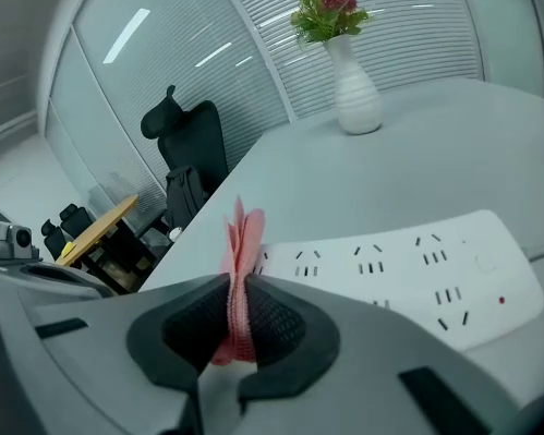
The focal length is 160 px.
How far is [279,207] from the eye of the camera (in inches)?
9.32

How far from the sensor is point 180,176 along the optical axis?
698 millimetres

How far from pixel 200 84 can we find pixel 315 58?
0.57 meters

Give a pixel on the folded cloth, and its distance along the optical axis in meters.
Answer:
(242, 268), 0.107 meters

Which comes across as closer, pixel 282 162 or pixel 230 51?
pixel 282 162

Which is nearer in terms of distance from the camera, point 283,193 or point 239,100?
point 283,193

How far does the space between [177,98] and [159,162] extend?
505mm

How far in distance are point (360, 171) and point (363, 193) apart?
0.05m

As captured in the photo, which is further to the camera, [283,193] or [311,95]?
[311,95]

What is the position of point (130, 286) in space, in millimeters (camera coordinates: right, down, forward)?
(-1619, 886, 1465)

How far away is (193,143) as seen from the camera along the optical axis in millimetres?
689

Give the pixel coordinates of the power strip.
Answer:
(409, 268)

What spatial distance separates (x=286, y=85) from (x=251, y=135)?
30.2 cm

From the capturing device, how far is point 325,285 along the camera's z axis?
10.5cm

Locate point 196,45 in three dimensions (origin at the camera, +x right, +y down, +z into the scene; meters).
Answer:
(-0.325, -0.823, 0.478)

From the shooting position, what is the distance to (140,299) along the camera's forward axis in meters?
0.06

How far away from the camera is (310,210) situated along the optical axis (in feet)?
0.68

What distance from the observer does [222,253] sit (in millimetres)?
202

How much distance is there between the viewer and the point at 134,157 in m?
0.96
